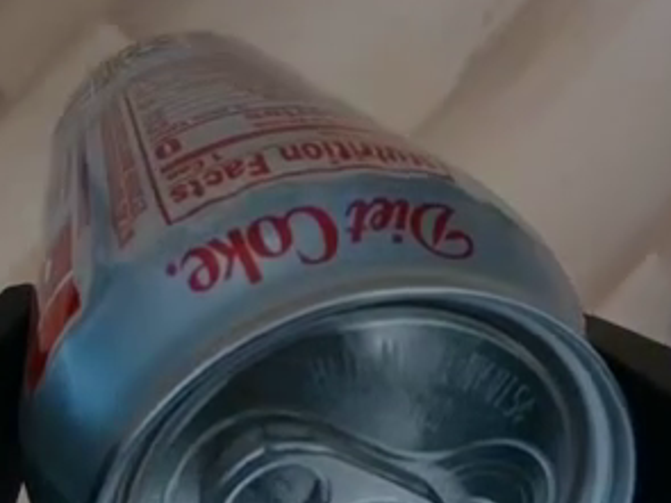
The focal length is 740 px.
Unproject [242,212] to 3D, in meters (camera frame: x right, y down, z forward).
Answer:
(-0.009, -0.004, 0.067)

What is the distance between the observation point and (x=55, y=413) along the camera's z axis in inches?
2.69

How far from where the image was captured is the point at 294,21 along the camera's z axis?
0.313 meters

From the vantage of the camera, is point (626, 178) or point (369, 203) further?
point (626, 178)

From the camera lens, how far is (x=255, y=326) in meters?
0.063

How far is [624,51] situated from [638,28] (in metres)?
0.012

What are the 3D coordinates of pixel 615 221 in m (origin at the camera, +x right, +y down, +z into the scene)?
(0.137, -0.016, 0.389)

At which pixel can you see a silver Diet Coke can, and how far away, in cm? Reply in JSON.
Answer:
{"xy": [294, 312], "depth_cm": 6.3}

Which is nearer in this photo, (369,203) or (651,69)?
(369,203)

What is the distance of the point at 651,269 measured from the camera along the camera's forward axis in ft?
1.320

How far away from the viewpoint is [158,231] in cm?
7.0

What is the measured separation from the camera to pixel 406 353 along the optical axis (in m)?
0.069

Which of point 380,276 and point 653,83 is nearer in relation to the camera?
point 380,276

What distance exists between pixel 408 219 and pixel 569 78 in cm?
32.0

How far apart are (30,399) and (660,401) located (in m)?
0.065

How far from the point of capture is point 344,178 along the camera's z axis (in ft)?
0.231

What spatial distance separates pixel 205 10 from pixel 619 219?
0.754 feet

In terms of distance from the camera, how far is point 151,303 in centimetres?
6.5
